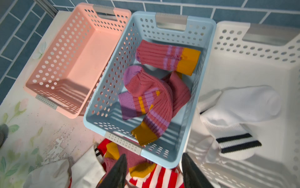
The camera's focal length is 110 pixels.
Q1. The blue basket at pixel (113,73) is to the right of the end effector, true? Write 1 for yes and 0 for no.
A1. 0

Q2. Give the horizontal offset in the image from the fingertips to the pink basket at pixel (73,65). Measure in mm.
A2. Maybe 281mm left.

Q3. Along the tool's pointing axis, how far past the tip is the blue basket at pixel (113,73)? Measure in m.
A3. Something like 0.203m.

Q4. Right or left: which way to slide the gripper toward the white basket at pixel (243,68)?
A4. Right, I think.

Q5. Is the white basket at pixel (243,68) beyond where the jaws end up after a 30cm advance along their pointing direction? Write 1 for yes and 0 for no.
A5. 0

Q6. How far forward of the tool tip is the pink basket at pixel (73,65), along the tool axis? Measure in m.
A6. 0.318m forward.

